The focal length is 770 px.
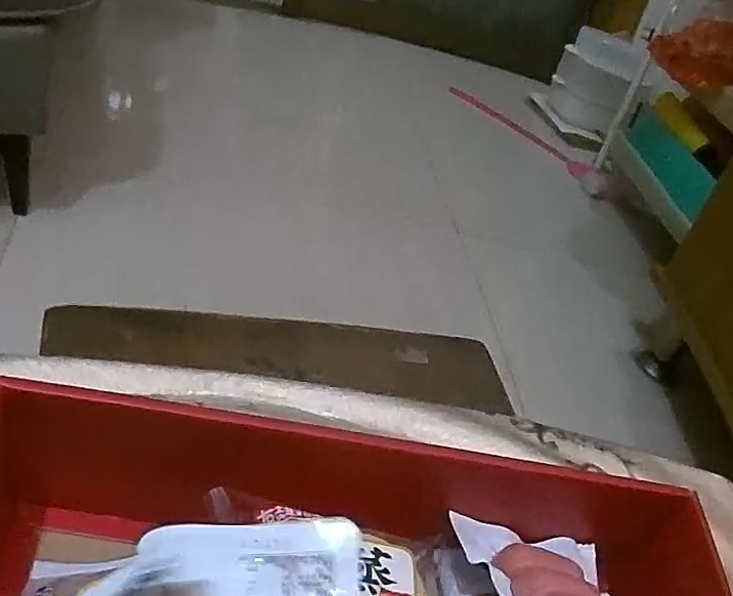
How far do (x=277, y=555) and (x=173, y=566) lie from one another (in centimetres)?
3.1

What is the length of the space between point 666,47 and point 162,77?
0.808 metres

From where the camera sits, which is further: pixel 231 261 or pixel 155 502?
pixel 231 261

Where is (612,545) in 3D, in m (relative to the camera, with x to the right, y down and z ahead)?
(0.112, 0.102, 0.312)

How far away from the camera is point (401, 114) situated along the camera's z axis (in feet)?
4.553

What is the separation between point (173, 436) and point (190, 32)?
1.360 metres

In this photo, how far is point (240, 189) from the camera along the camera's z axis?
3.344ft

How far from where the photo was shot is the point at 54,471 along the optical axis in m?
0.253

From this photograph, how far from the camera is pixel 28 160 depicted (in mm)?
805

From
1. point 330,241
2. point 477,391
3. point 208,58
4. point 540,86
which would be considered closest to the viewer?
point 477,391

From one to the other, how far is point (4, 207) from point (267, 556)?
0.774 meters

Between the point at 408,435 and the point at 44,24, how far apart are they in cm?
58.2

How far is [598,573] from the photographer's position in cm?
32.3

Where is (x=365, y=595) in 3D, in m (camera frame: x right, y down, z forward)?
(0.002, 0.094, 0.231)

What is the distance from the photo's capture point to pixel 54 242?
0.822 m

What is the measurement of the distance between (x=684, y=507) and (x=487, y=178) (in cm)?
102.9

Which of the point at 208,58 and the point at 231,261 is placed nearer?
the point at 231,261

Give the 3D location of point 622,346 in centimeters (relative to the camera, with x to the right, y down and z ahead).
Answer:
(35.5, 5.3, 101.3)

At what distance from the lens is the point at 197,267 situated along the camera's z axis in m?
0.865

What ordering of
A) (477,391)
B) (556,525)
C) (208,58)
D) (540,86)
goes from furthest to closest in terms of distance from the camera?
(540,86)
(208,58)
(477,391)
(556,525)

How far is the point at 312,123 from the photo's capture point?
124.5 cm

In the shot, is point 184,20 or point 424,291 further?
point 184,20

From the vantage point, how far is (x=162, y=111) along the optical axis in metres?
1.142
